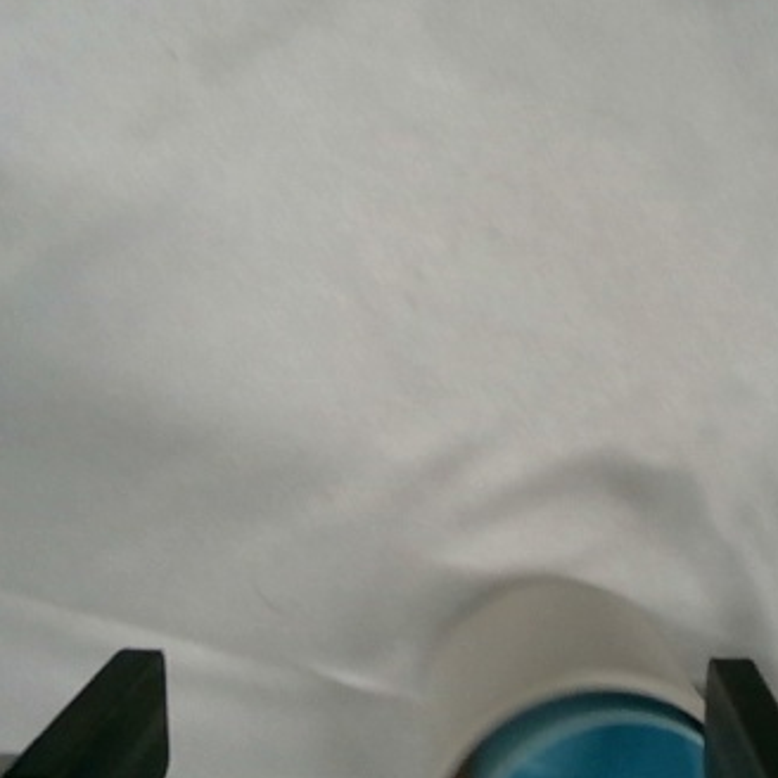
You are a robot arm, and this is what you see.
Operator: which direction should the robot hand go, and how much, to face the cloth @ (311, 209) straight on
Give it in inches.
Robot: I'd say 2.0 inches to the left and 3.8 inches up.
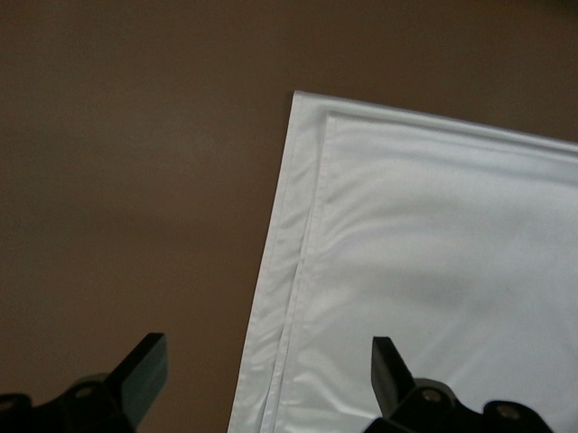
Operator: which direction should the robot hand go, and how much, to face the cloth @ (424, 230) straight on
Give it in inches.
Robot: I'd say 6.4 inches to the right and 1.2 inches up.
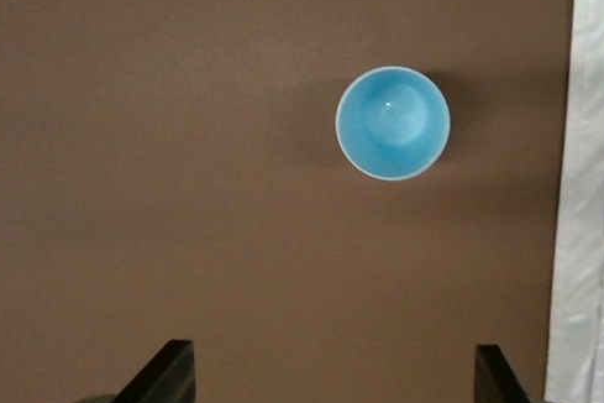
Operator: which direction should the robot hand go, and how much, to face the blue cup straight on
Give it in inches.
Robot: I'd say 1.3 inches to the right and 4.0 inches up.
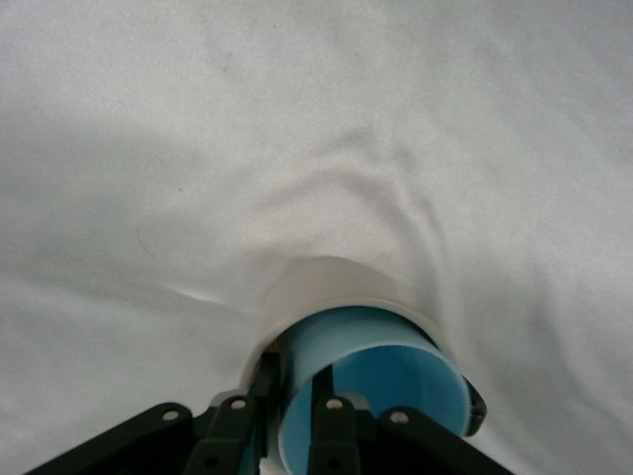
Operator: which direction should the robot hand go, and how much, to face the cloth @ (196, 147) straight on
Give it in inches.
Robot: I'd say 2.4 inches to the left and 4.3 inches up.
